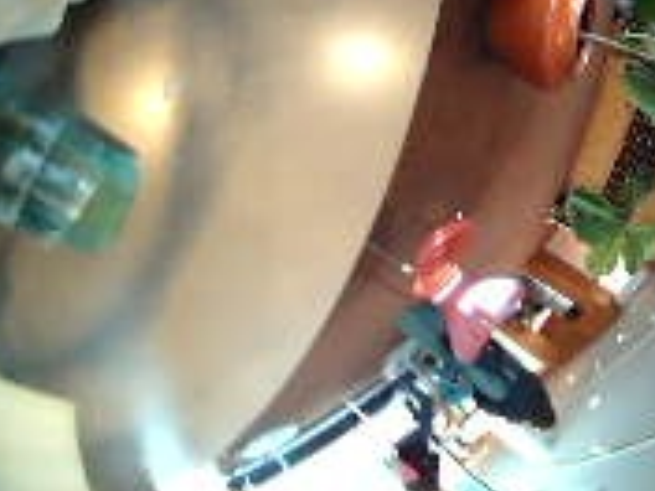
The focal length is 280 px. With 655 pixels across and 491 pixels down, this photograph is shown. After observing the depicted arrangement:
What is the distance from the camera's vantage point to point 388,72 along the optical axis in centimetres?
10.7

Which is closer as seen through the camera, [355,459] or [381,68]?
[381,68]

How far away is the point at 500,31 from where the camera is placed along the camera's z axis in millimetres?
899

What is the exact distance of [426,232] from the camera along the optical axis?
1.851m

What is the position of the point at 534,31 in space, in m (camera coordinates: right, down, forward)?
(0.850, -0.892, 0.752)

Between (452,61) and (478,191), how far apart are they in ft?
4.008

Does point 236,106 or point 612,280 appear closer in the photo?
point 236,106

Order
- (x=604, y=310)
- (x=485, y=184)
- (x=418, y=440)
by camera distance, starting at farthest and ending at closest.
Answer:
(x=604, y=310), (x=418, y=440), (x=485, y=184)

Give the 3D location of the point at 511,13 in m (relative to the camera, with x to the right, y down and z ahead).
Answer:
(0.779, -1.010, 0.784)

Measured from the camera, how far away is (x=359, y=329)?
6.909 feet

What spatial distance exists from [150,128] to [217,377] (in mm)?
144

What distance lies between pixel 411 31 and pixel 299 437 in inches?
147.87

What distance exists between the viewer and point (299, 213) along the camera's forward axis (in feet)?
0.418

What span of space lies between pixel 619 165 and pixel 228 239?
247.78 inches

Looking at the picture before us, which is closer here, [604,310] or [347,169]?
[347,169]

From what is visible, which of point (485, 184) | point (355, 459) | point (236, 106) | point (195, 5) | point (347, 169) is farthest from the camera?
point (355, 459)

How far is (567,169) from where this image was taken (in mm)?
3973

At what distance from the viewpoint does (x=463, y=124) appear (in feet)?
4.606

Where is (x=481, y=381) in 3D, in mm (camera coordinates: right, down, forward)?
(1189, 1136, 1936)

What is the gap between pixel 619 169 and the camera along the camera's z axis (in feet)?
10.628

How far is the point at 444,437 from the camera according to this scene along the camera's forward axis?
98.45 inches

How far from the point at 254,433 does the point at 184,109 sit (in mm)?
2816

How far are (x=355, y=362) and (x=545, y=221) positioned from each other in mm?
4992
